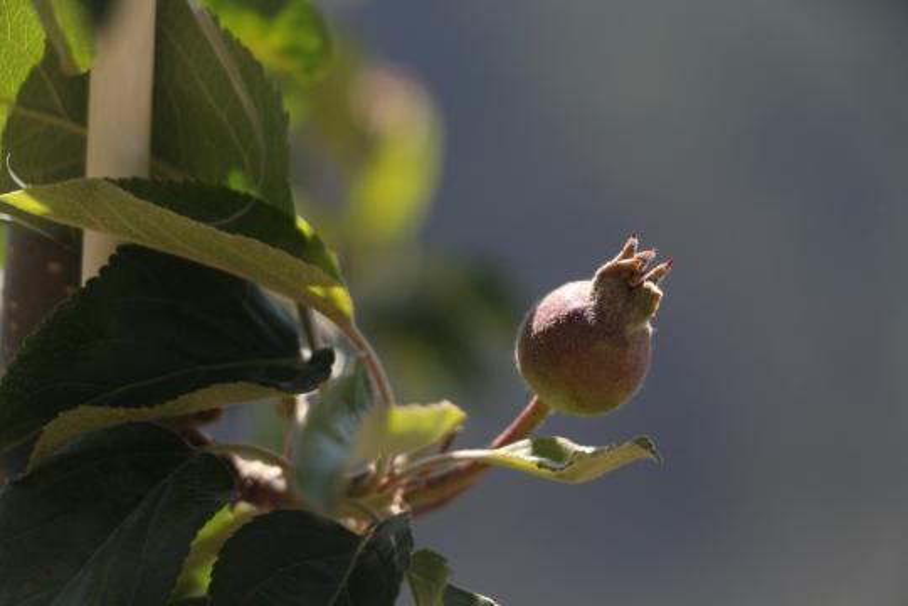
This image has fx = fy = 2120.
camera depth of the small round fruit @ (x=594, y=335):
12 inches
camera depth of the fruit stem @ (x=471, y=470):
13 inches
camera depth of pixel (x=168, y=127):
13 inches
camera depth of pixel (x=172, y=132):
13 inches
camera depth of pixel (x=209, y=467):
13 inches
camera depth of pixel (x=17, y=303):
14 inches
